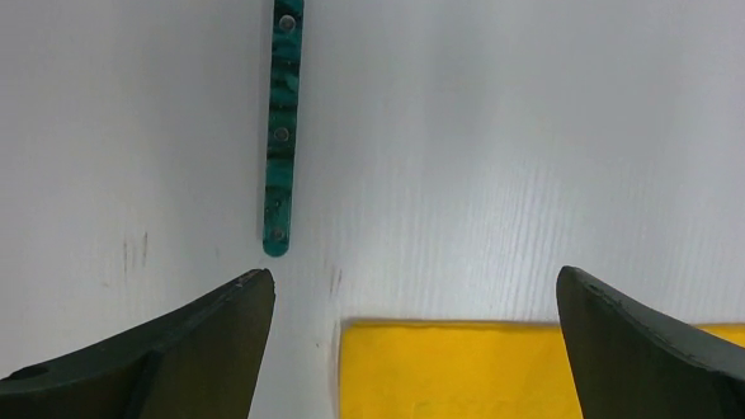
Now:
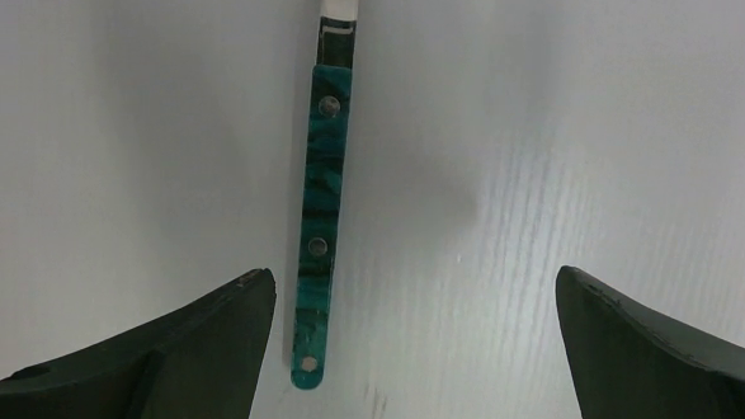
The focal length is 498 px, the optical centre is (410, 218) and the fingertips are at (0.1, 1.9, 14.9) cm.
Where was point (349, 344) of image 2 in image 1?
[310, 221]
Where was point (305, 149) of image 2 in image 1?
[269, 51]
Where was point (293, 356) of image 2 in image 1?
[264, 227]
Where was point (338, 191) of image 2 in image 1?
[296, 90]
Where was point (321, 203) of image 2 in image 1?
[283, 100]
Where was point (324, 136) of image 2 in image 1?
[284, 46]
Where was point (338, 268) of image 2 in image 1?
[298, 157]
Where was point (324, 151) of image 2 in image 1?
[284, 58]
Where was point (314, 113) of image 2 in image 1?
[276, 28]
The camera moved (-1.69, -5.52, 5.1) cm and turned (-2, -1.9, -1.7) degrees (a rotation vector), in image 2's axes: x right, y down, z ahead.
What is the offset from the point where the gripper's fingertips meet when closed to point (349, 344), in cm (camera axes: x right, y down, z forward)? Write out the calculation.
In image 1: (310, 221)
Lens distortion: small
With the camera's turn undone = (310, 221) rotated by (2, 1.9, 1.7) degrees = (327, 201)
Disparity in y = 201 - 344 = -143 px
Pixels from centre = 201 - 218 = -17 px
Depth = (focal length × move down - pixels from centre × move ahead) / disparity = (498 × (-5.52) - (-17) × 5.1) / (-143) = (-2748.96 - (-86.7)) / (-143) = -2662.26 / (-143) = 18.6 cm
Right of the camera = (x - centre x) × depth / focal length = (349 - 410) × 18.6 / 498 = -2.3 cm
Down from the camera = (y - centre y) × depth / focal length = (344 - 218) × 18.6 / 498 = 4.7 cm
From the fingertips = (right, down, depth) - fingertips = (-2.3, 4.7, 18.6) - (0.1, 1.9, 14.9) = (-2.4, 2.8, 3.7) cm
Between the fingers? no
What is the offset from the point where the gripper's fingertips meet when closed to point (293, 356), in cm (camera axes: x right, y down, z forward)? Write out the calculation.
In image 1: (264, 227)
Lens distortion: small
With the camera's turn undone = (264, 227) rotated by (2, 1.9, 1.7) degrees = (282, 206)
Disparity in y = 206 - 356 = -150 px
Pixels from centre = 206 - 218 = -12 px
Depth = (focal length × move down - pixels from centre × move ahead) / disparity = (498 × (-5.52) - (-12) × 5.1) / (-150) = (-2748.96 - (-61.2)) / (-150) = -2687.76 / (-150) = 17.9 cm
Right of the camera = (x - centre x) × depth / focal length = (293 - 410) × 17.9 / 498 = -4.2 cm
Down from the camera = (y - centre y) × depth / focal length = (356 - 218) × 17.9 / 498 = 5.0 cm
From the fingertips = (right, down, depth) - fingertips = (-4.2, 5.0, 17.9) - (0.1, 1.9, 14.9) = (-4.3, 3.1, 3.0) cm
Between the fingers? no
